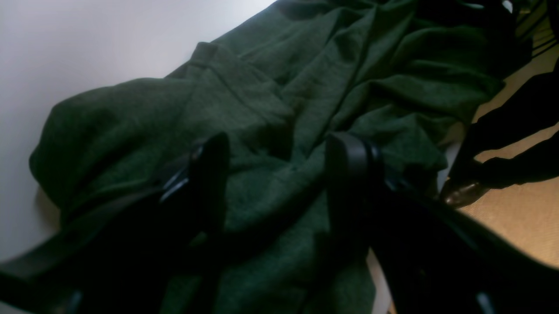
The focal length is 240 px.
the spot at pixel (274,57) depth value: 19 cm
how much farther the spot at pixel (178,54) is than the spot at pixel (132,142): 6 cm
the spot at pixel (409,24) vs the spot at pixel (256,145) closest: the spot at pixel (256,145)
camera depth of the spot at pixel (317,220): 14 cm
